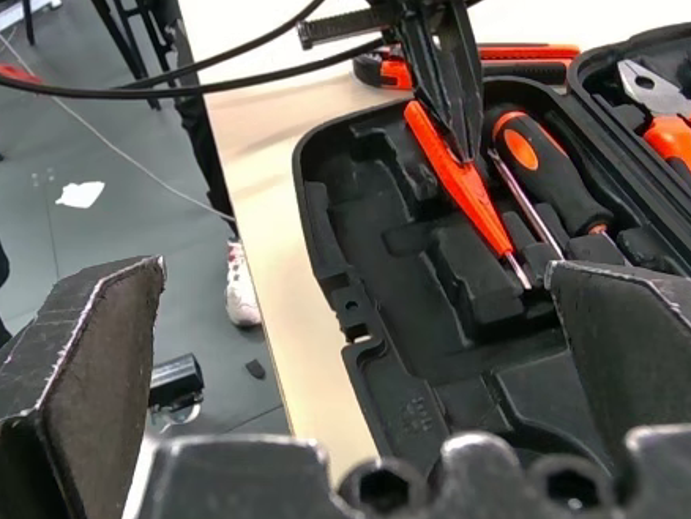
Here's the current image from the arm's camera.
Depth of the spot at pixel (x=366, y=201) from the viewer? Somewhere near 0.314 metres.
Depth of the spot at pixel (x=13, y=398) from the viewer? Somewhere near 0.059 metres.
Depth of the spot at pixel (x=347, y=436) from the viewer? Somewhere near 0.237 metres.
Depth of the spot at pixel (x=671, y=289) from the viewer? Somewhere near 0.076 metres.
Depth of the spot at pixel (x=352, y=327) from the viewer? Somewhere near 0.240 metres.
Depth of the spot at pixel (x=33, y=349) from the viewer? Somewhere near 0.064 metres.
